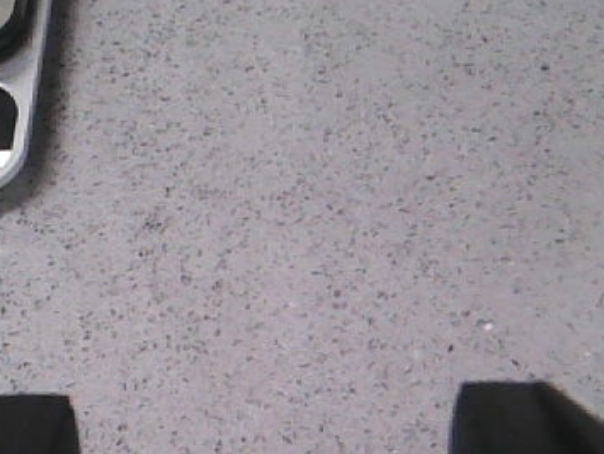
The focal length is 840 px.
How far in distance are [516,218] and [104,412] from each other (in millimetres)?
159

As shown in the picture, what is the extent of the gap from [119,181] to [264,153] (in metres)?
0.06

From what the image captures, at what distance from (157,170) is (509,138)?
0.14 meters

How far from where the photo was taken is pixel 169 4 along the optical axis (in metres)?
0.37

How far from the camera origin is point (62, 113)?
1.089ft

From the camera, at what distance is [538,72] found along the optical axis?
34.6 cm

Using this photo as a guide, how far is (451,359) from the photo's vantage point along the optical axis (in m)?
0.28

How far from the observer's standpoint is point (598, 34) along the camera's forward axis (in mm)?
357

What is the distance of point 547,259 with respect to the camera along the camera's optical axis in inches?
11.76

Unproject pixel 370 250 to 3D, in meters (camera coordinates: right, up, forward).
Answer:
(0.024, -0.008, 0.300)

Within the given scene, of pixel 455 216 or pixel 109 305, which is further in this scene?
pixel 455 216

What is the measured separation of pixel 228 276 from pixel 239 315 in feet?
0.05

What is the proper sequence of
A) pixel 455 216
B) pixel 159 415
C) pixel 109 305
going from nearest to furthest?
pixel 159 415 < pixel 109 305 < pixel 455 216

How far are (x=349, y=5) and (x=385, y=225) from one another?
0.11 meters

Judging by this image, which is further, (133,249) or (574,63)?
(574,63)

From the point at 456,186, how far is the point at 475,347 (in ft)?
0.21

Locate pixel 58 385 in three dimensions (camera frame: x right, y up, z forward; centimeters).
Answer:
(-8.0, -5.2, 27.1)

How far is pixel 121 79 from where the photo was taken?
13.48 inches

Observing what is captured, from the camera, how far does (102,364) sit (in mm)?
275

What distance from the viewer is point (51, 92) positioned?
1.110 ft

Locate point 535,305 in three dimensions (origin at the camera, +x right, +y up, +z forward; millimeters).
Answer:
(78, -26, 289)

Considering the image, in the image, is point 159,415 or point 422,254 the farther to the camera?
point 422,254

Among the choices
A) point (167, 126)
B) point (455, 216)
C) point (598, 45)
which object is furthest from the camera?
point (598, 45)
